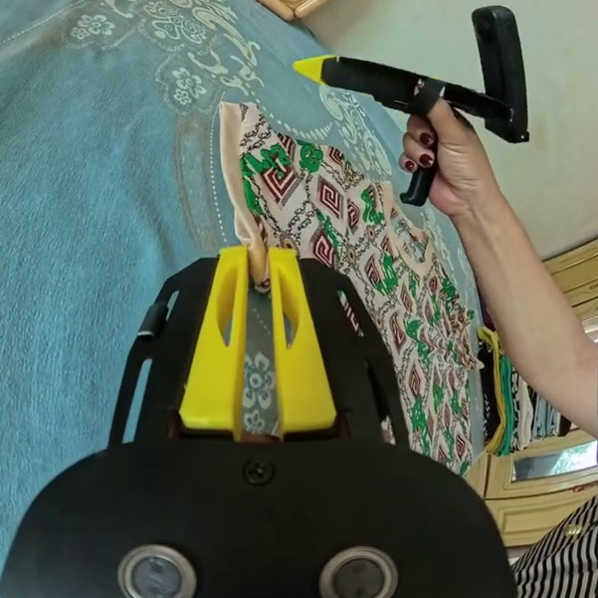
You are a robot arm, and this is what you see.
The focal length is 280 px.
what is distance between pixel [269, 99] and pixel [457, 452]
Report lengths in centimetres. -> ~71.0 centimetres
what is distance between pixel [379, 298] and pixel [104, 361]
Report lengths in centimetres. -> ~32.9 centimetres
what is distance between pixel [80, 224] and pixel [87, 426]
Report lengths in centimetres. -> ~11.2 centimetres
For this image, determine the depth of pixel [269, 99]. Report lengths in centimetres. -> Pixel [269, 99] sits about 30.3 centimetres away.
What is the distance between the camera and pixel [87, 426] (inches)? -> Looks like 4.3 inches.
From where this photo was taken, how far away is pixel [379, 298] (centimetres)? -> I'd say 37.3 centimetres.
